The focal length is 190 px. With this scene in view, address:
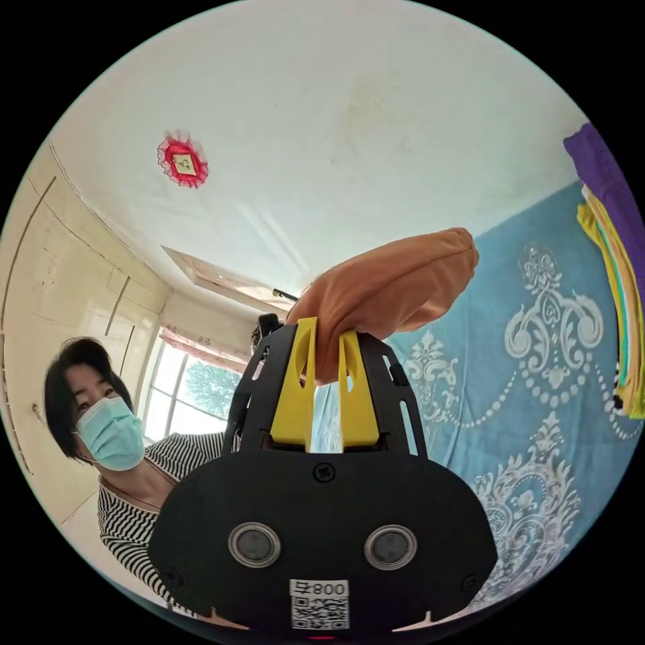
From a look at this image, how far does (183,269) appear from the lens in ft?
6.874

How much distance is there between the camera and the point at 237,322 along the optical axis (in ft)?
12.546

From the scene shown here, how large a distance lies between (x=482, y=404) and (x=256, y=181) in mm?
1095

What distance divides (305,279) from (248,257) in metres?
0.465

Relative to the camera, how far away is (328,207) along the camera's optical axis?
67.7cm

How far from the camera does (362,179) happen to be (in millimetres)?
507

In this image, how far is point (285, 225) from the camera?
85.6 cm

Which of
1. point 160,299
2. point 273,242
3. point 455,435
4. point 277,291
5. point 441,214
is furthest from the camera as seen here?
point 160,299

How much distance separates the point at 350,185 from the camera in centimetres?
54.5

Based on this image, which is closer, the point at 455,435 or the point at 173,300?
the point at 455,435

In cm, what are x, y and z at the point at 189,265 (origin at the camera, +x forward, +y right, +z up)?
(212.3, -186.0, 84.7)

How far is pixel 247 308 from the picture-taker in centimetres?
306.0

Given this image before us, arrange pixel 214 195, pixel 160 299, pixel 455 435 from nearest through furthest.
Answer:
pixel 455 435, pixel 214 195, pixel 160 299

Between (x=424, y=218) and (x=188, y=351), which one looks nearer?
(x=424, y=218)

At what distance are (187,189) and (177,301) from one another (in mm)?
3812

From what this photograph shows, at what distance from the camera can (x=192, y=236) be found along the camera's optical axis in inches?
44.91

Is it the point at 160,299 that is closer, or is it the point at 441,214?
the point at 441,214

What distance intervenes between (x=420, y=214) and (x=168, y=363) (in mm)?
5210

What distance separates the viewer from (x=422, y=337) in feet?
2.242

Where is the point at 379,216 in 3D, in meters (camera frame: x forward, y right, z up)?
(0.638, 0.212, 0.425)

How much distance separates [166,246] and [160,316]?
9.569 ft

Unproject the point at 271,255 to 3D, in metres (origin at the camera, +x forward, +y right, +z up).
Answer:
(1.189, -0.361, 0.479)

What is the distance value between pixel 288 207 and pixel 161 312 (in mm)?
4428
